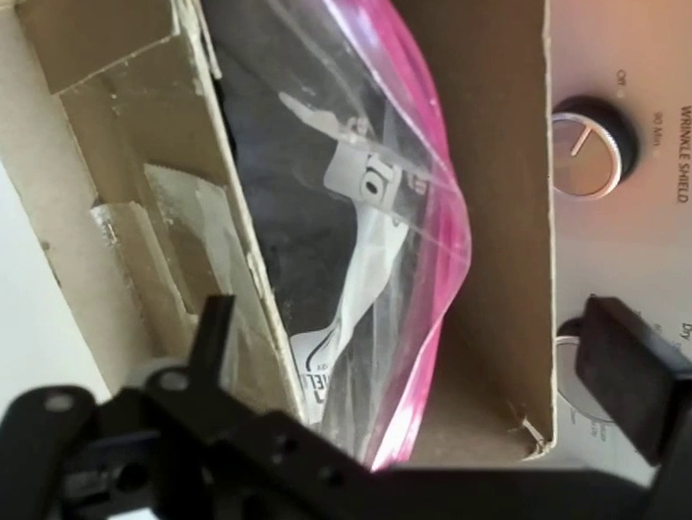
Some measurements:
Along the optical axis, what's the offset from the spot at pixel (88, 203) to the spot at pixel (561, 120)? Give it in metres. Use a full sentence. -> The distance from the camera to the spot at pixel (561, 120) minus the distance to the spot at pixel (88, 203) comes out to 0.061 m.
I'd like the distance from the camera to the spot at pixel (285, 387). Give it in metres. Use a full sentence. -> From where the picture was taken, the spot at pixel (285, 387) is about 0.243 m away.
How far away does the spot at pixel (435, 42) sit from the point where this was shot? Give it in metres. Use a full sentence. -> The camera sees the spot at pixel (435, 42) at a depth of 0.246 m.
